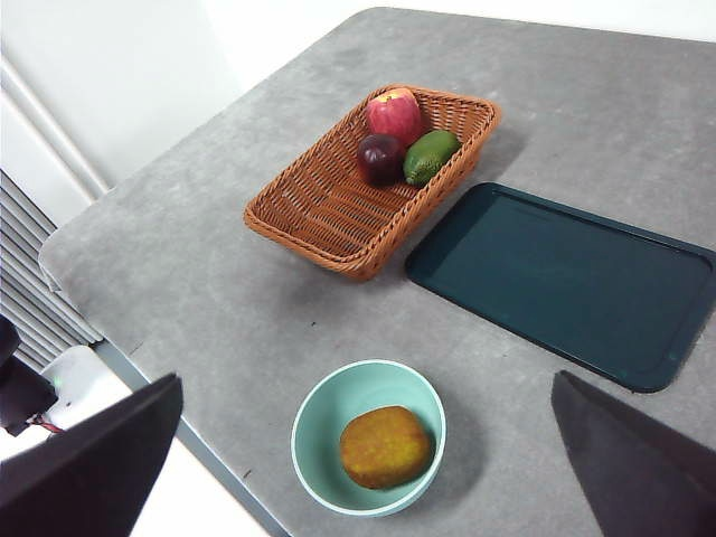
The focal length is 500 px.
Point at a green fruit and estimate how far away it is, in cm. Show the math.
Location: (431, 154)
Edges: (405, 180), (449, 132)
Size in the image = sqrt((449 - 405)^2 + (180 - 132)^2) = 65 px
Actual size: about 7.4 cm
Distance from the camera = focal length * actual size / size in the image = 500 * 7.4 / 65 = 56.9 cm
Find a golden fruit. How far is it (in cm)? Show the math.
Location: (386, 446)
Edges: (341, 462), (427, 433)
Size in the image = sqrt((427 - 341)^2 + (462 - 433)^2) = 91 px
Actual size: about 7.0 cm
Distance from the camera = focal length * actual size / size in the image = 500 * 7.0 / 91 = 38.5 cm
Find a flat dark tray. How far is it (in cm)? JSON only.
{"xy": [565, 281], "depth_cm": 48.3}
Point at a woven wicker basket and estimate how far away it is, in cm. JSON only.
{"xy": [326, 206], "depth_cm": 63.4}
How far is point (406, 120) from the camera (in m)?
0.620
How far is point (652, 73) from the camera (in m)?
0.658
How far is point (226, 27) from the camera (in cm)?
139.8
